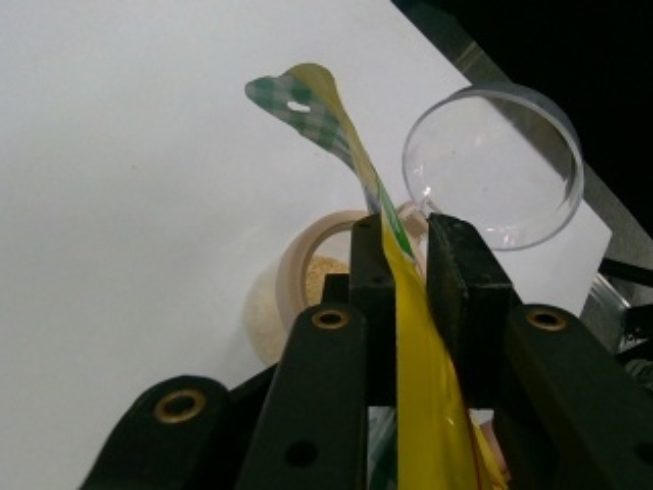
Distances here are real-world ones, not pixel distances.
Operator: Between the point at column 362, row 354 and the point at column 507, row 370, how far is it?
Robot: 2.8 centimetres
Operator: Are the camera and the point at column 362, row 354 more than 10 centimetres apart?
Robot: no
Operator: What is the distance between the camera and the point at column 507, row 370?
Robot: 7.5 centimetres
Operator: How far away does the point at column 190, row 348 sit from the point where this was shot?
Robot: 26.5 centimetres
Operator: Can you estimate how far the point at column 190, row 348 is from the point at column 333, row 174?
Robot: 15.6 centimetres
